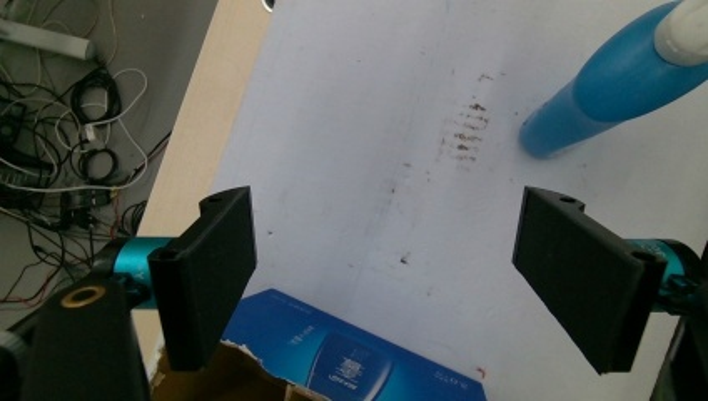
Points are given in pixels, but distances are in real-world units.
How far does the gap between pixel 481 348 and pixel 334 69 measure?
343 millimetres

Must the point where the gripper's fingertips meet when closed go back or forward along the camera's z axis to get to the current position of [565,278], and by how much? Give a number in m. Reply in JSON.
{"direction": "back", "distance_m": 0.025}

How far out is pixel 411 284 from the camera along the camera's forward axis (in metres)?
0.388

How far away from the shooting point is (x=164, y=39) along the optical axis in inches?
49.27

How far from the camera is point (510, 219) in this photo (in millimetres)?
373

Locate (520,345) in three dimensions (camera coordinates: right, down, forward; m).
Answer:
(0.168, 0.146, 0.365)

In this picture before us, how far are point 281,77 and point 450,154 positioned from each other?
216mm

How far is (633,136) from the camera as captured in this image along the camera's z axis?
0.355 metres

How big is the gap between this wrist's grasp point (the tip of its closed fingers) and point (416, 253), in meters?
0.286

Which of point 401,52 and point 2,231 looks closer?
point 401,52

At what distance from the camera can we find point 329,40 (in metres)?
0.420

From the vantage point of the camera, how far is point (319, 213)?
16.21 inches

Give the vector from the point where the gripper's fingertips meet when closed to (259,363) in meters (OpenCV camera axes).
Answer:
(-0.077, 0.109, 0.144)

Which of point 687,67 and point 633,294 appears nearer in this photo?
point 633,294

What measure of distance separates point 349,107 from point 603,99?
250 millimetres

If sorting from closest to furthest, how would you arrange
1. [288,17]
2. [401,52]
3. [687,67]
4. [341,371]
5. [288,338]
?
[687,67]
[341,371]
[288,338]
[401,52]
[288,17]

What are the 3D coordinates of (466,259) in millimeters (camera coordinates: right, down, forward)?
(118, 62, 379)

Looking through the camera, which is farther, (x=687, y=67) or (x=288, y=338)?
(x=288, y=338)

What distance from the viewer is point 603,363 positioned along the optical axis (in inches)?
2.98

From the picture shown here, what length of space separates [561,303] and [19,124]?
1.805 m

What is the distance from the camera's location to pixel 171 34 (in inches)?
49.14

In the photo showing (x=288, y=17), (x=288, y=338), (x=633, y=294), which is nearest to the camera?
(x=633, y=294)

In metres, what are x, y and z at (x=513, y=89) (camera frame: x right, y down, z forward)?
(0.167, -0.116, 0.379)

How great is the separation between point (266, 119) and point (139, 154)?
3.416 feet

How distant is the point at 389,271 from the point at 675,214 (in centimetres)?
28.1

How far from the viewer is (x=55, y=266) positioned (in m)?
1.278

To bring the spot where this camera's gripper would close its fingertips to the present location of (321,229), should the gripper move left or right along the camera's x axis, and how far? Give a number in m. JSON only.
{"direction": "left", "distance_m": 0.047}
